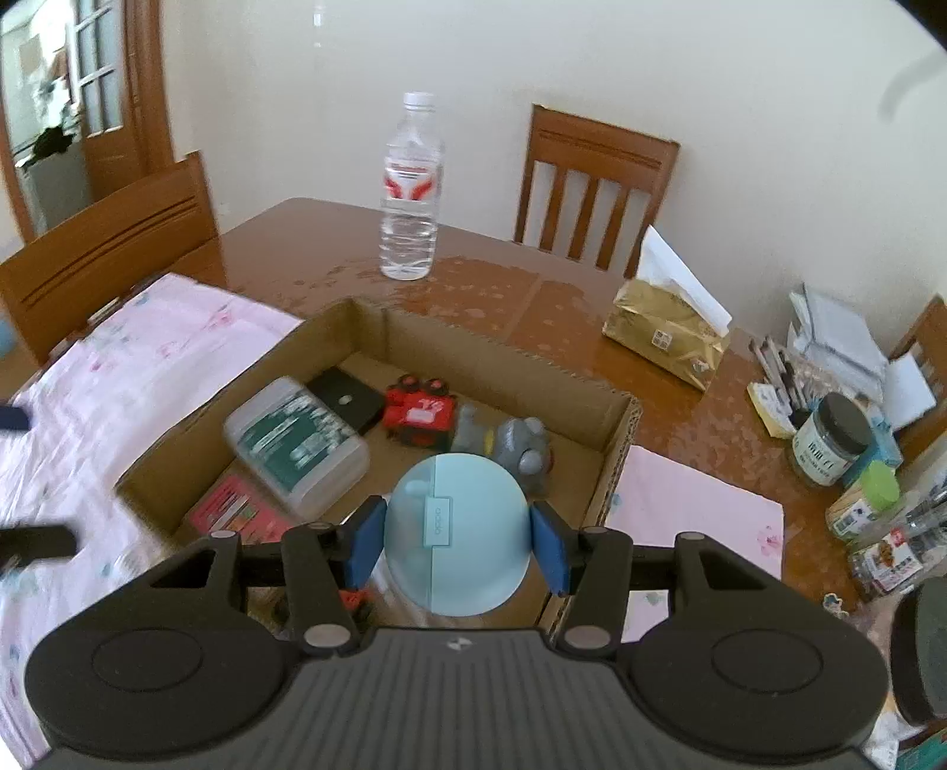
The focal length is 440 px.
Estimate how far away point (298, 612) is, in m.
0.062
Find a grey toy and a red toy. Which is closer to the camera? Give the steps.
Grey toy: at (518, 445), depth ≈ 28.2 cm
Red toy: at (419, 410), depth ≈ 31.2 cm
Depths: 28.2 < 31.2
Closer to the camera: grey toy
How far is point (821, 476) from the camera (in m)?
0.320
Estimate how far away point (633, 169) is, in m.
0.922
